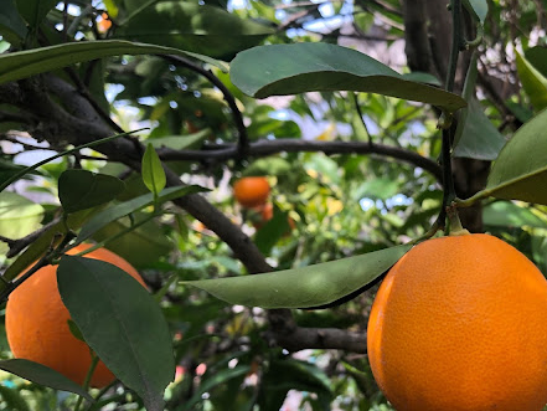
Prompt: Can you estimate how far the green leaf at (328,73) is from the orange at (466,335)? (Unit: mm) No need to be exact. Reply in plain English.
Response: Taking depth into account, the orange at (466,335) and the green leaf at (328,73) are 117 mm apart.

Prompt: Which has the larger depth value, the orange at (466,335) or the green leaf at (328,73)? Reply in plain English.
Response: Of the orange at (466,335) and the green leaf at (328,73), the more remote from the camera is the orange.

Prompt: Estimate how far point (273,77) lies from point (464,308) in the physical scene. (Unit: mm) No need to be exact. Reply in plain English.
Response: Measured in 3D, the distance from point (464,308) to point (273,77) is 119 mm.

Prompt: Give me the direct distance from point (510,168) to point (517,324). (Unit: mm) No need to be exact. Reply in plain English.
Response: A string stretched from point (510,168) to point (517,324) would measure 63 mm.

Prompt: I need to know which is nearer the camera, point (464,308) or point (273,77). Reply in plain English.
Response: Between point (464,308) and point (273,77), the one more in the foreground is point (273,77).

